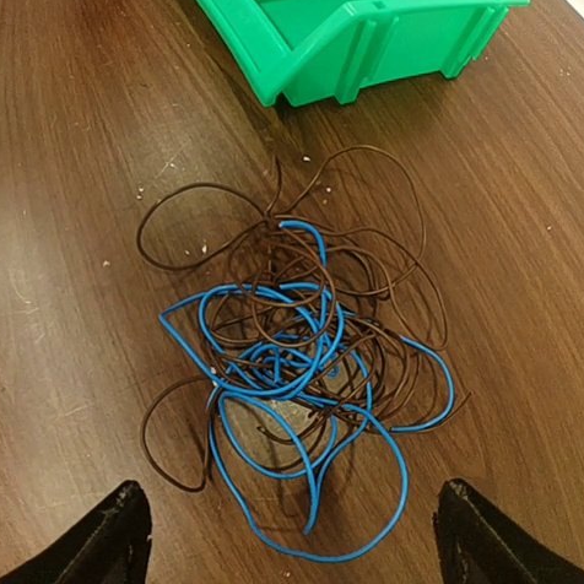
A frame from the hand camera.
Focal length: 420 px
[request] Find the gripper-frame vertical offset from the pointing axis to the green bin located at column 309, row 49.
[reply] up by 4.7 inches
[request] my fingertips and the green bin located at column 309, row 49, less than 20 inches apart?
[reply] yes
